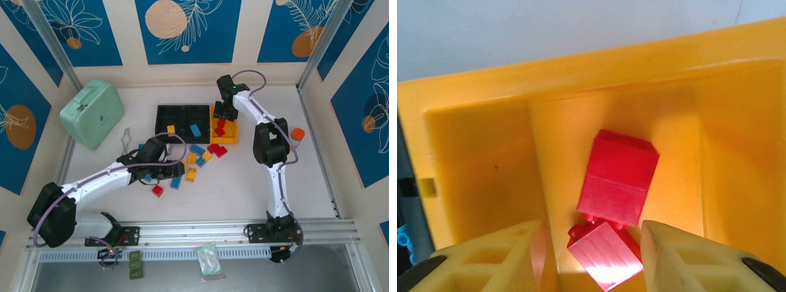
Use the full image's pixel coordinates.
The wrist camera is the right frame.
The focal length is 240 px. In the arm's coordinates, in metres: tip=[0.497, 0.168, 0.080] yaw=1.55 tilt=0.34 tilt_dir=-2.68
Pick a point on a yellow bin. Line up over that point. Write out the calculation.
Yellow bin: pixel (476, 152)
Spot straight below the gripper: (601, 205)
Gap right in the picture ≈ -0.050 m
Gap up in the picture ≈ 0.030 m
Picture right, in the arm's axes = (cos(yaw), sin(yaw)) = (cos(1.55), sin(1.55)) = (0.021, 1.000)
Picture up, in the arm's axes = (-sin(yaw), cos(yaw)) = (-1.000, 0.021)
Move = gap right · picture right + gap up · picture up = -0.050 · (0.021, 1.000) + 0.030 · (-1.000, 0.021) = (-0.031, -0.049) m
Target = tip + move = (0.497, 0.168) + (-0.031, -0.049) = (0.466, 0.119) m
Length of the move = √((-0.031)² + (-0.049)²) = 0.058 m
Already lined up (within 0.02 m)? 0.058 ≥ 0.02, so no
